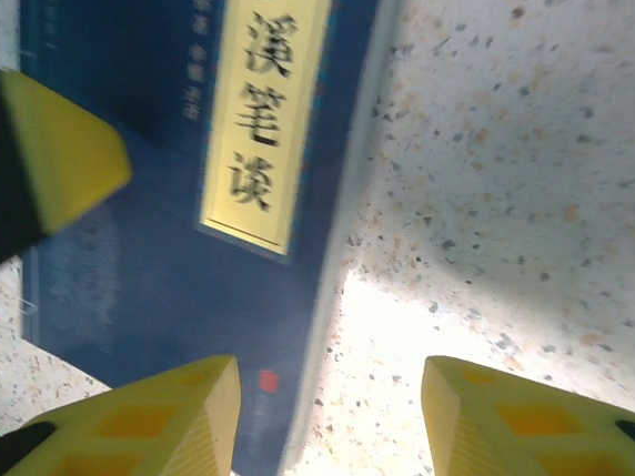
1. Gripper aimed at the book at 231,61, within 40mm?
no
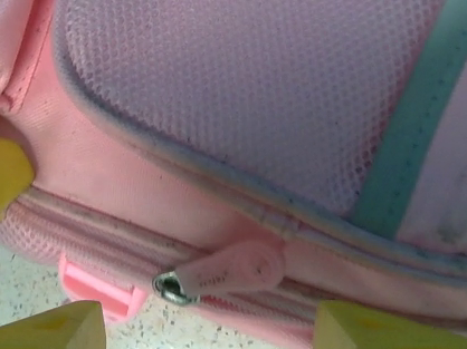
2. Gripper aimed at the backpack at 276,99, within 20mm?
no
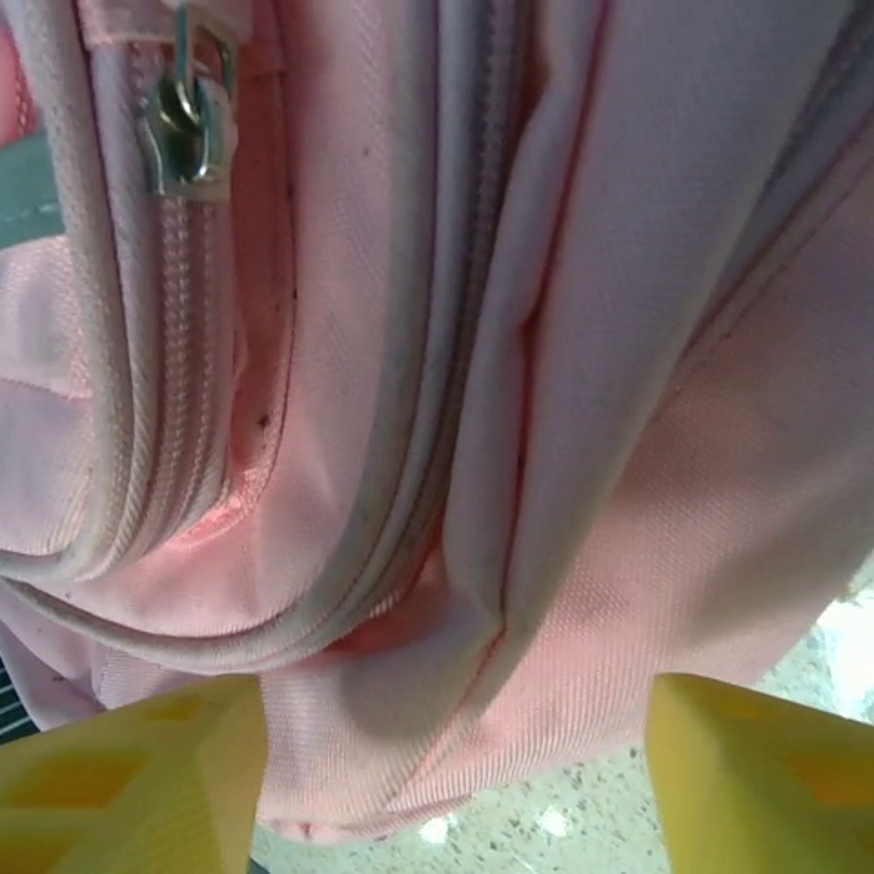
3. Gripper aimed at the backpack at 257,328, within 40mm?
no
